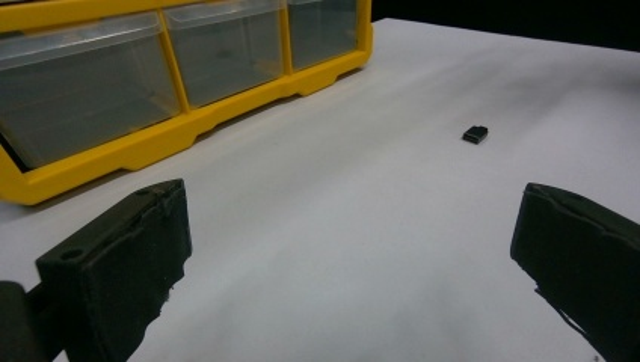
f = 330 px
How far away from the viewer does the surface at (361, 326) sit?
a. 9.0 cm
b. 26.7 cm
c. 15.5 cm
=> c
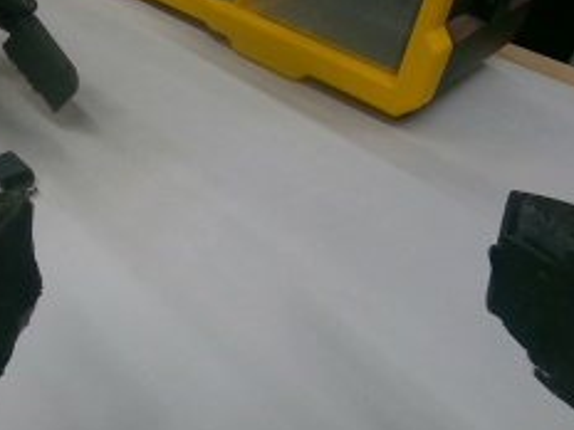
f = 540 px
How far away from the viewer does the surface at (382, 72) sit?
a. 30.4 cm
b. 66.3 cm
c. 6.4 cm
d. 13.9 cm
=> a
